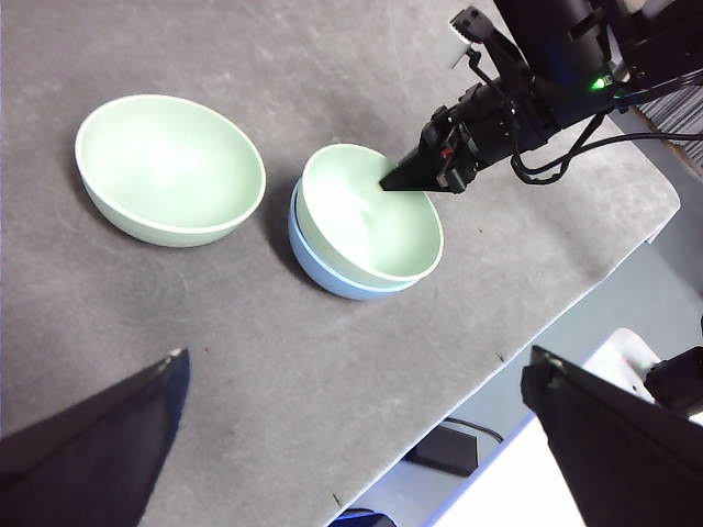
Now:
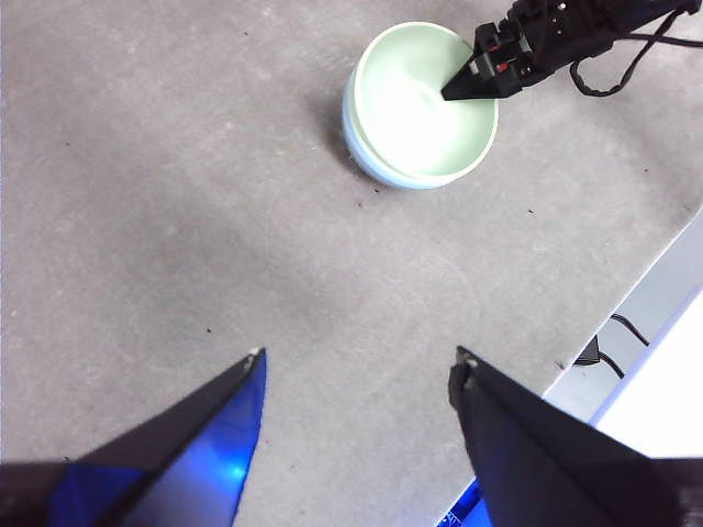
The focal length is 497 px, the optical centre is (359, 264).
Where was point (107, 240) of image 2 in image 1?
[75, 116]
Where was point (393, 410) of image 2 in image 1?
[345, 354]
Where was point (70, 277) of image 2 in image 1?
[23, 132]
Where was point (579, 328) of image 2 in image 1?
[517, 332]
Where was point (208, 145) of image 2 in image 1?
[203, 82]
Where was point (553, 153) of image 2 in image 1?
[499, 196]
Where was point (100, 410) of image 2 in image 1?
[14, 264]
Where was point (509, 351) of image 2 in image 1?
[457, 334]
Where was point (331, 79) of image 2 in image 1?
[325, 80]
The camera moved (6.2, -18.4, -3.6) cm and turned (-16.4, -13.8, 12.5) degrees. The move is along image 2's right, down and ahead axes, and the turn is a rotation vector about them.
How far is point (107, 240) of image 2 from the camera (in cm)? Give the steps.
Same point in image 1: (75, 116)
Lens distortion: small
Without the rotation = (75, 116) rotated by (16.4, 13.8, -12.5) degrees = (156, 27)
Disparity in y = 27 - 240 = -213 px
Pixels from centre = 27 - 264 = -237 px
Depth = (focal length * move down - pixels from centre * move ahead) / disparity = (497 * (-18.4) - (-237) * (-3.6)) / (-213) = (-9144.8 - 853.2) / (-213) = -9998 / (-213) = 46.9 cm
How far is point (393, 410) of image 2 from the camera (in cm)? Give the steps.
Same point in image 1: (345, 354)
Lens distortion: small
Without the rotation = (345, 354) rotated by (16.4, 13.8, -12.5) degrees = (470, 199)
Disparity in y = 199 - 410 = -211 px
Pixels from centre = 199 - 264 = -65 px
Depth = (focal length * move down - pixels from centre * move ahead) / disparity = (497 * (-18.4) - (-65) * (-3.6)) / (-211) = (-9144.8 - 234) / (-211) = -9378.8 / (-211) = 44.4 cm
